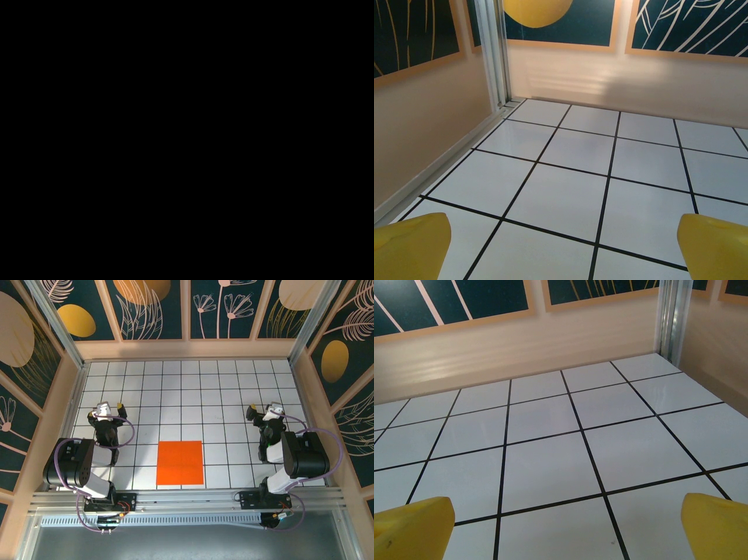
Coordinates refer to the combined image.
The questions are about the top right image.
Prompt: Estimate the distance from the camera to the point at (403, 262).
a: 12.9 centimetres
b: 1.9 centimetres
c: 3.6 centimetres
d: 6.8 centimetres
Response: d: 6.8 centimetres

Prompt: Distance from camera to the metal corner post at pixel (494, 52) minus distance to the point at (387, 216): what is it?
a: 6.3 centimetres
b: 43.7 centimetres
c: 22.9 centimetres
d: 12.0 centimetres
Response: c: 22.9 centimetres

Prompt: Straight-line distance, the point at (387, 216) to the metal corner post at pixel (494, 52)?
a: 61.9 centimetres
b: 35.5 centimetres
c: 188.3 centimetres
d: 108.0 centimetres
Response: b: 35.5 centimetres

